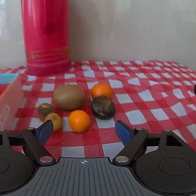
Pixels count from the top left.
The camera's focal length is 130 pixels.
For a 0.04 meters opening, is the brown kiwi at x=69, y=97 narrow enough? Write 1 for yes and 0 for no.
0

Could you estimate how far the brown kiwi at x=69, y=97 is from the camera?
roughly 0.215 meters

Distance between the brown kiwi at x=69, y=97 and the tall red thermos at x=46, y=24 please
roughly 0.193 meters

